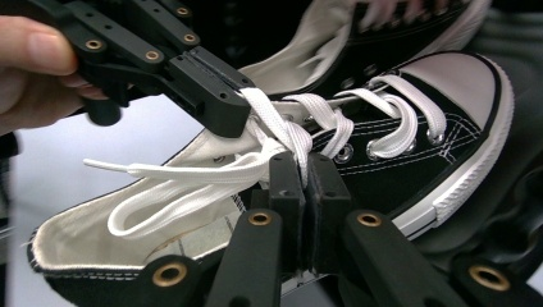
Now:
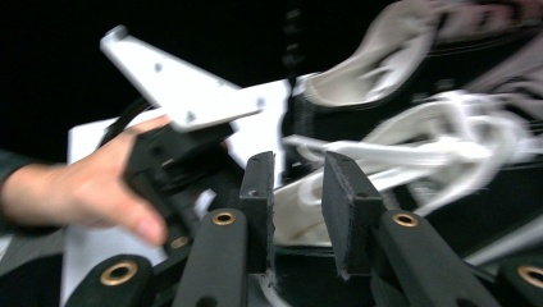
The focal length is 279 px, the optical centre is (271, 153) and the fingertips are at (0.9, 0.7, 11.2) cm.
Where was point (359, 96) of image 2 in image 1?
[299, 84]
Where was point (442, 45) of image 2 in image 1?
[368, 33]
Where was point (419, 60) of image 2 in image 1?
[340, 49]
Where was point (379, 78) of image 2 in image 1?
[316, 66]
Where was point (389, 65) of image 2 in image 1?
[321, 54]
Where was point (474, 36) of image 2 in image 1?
[394, 25]
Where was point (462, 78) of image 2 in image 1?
[388, 62]
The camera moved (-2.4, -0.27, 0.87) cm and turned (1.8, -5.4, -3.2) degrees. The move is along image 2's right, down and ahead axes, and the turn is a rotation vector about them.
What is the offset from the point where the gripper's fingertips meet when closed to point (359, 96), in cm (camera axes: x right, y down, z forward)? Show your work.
In image 1: (299, 84)
Lens distortion: small
Without the rotation = (299, 84) rotated by (-1.8, 5.4, 3.2) degrees = (329, 95)
Parallax in x = 329 - 359 = -30 px
Pixels from centre = 329 - 271 = 58 px
Depth = (focal length * move right - pixels from centre * move ahead) / parallax = (279 * (-2.4) - 58 * 0.87) / (-30) = (-669.6 - 50.46) / (-30) = -720.06 / (-30) = 24.0 cm
Right of the camera = (x - centre x) * depth / focal length = (359 - 271) * 24.0 / 279 = 7.6 cm
Down from the camera = (y - centre y) * depth / focal length = (96 - 153) * 24.0 / 279 = -4.9 cm
From the fingertips = (right, down, depth) - fingertips = (7.6, -4.9, 24.0) - (0.9, 0.7, 11.2) = (6.7, -5.6, 12.8) cm
Is that point where the fingertips would close? no
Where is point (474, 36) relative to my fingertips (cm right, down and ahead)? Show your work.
In image 1: (394, 25)
Lens distortion: small
Without the rotation = (394, 25) rotated by (-1.8, 5.4, 3.2) degrees = (432, 38)
Parallax in x = 432 - 474 = -42 px
Pixels from centre = 432 - 271 = 161 px
Depth = (focal length * move right - pixels from centre * move ahead) / parallax = (279 * (-2.4) - 161 * 0.87) / (-42) = (-669.6 - 140.07) / (-42) = -809.67 / (-42) = 19.3 cm
Right of the camera ~ 14.2 cm
Down from the camera ~ -8.2 cm
From the fingertips = (right, down, depth) - fingertips = (14.2, -8.2, 19.3) - (0.9, 0.7, 11.2) = (13.3, -8.9, 8.1) cm
Is that point where the fingertips would close? no
